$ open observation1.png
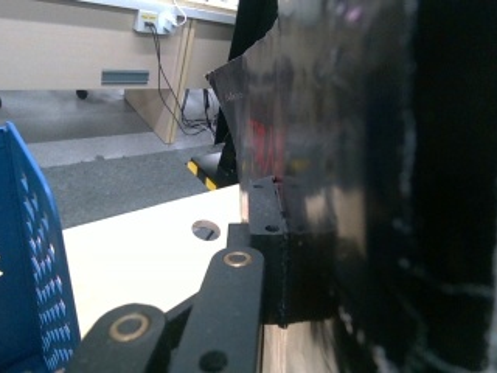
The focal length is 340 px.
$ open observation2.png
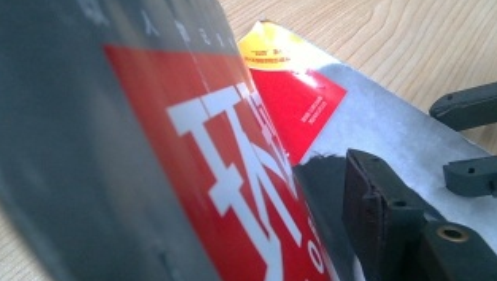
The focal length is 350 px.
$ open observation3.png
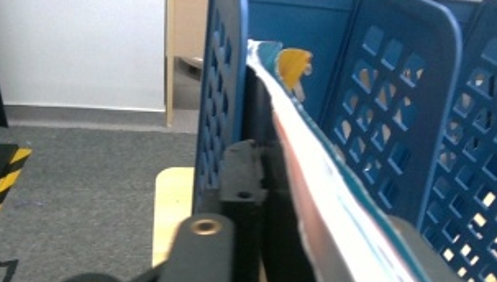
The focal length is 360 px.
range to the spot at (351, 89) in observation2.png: 18.8 centimeters
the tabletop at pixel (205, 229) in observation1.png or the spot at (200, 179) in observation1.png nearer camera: the tabletop at pixel (205, 229) in observation1.png
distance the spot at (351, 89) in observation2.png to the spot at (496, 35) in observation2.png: 14.9 centimeters
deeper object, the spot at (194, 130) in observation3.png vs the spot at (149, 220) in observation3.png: the spot at (194, 130) in observation3.png
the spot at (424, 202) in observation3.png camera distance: 15.0 centimeters
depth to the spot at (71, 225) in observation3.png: 111.3 centimeters
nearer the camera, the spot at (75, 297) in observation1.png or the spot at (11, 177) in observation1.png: the spot at (11, 177) in observation1.png
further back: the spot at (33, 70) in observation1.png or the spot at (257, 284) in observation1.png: the spot at (33, 70) in observation1.png
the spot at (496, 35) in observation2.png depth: 24.7 centimeters
